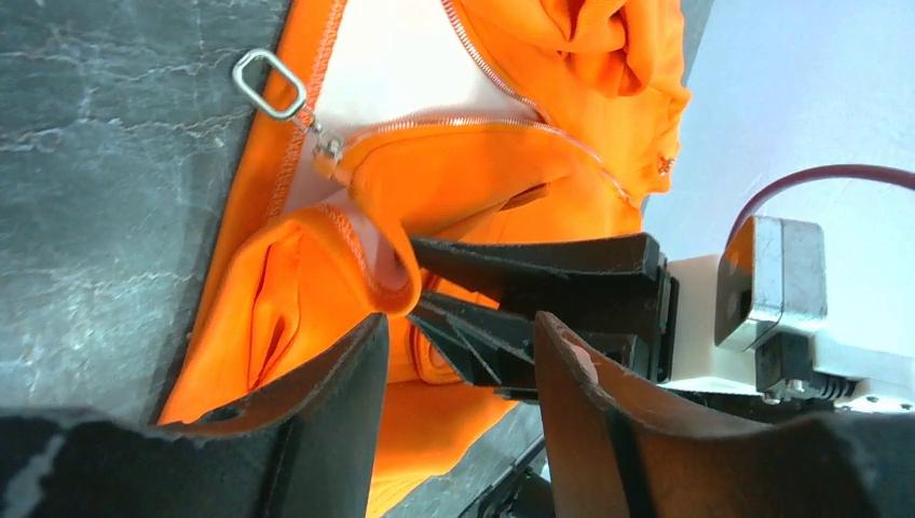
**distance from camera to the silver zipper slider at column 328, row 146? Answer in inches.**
I'd say 7.5 inches.

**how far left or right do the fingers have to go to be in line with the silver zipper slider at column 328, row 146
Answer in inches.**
Around 2.1 inches left.

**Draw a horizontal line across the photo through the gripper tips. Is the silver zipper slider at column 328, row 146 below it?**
No.

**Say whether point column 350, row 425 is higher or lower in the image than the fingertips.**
In the image, point column 350, row 425 appears lower than the fingertips.

